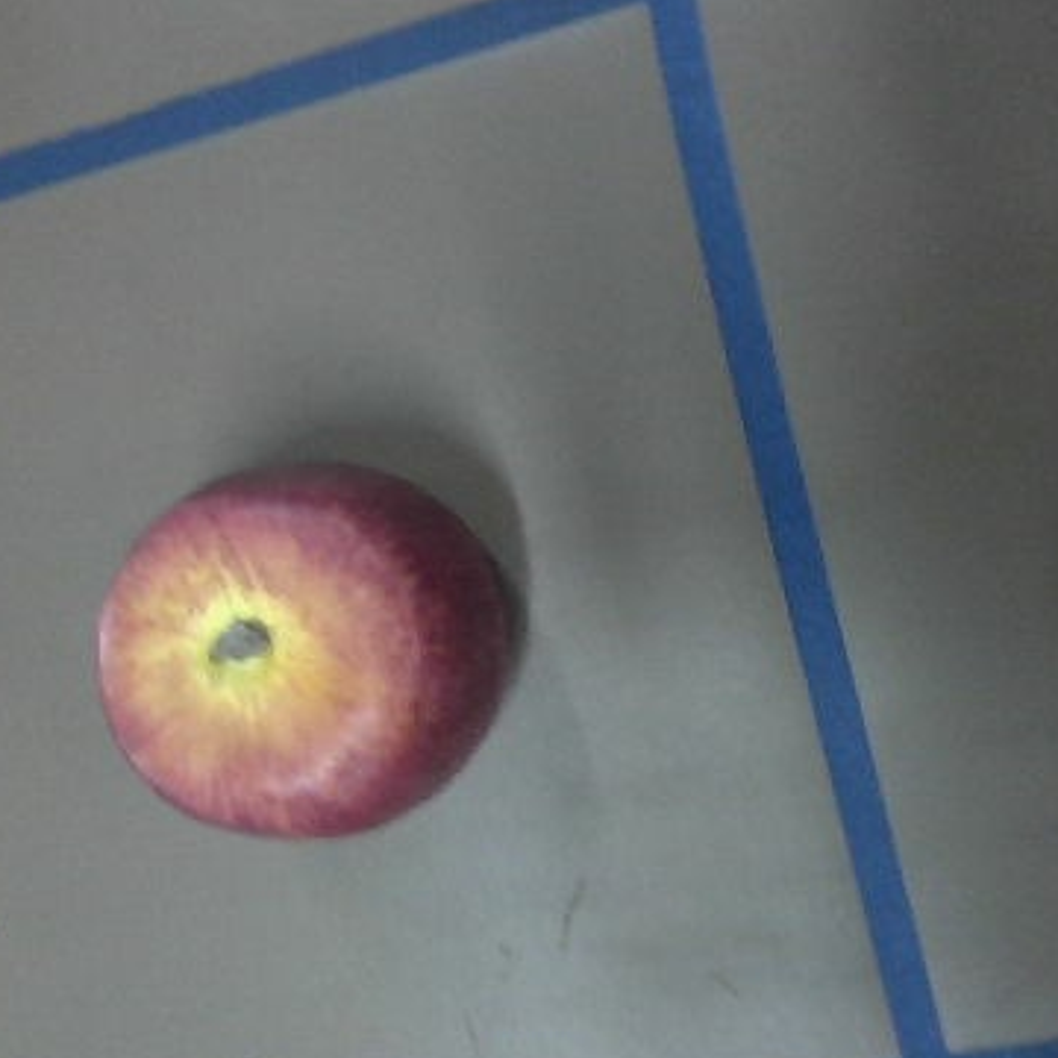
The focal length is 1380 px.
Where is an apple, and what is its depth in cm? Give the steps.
Pixel: (310, 624)
Endpoints: (98, 650), (512, 650)
Apparent size = 512 - 98 = 414 px
Actual size ≈ 8.2 cm
Distance = focal length · actual size / apparent size = 1380 · 8.2 / 414 = 27.3 cm
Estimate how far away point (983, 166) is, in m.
0.275
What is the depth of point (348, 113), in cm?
29.3
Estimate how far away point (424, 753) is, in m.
0.266
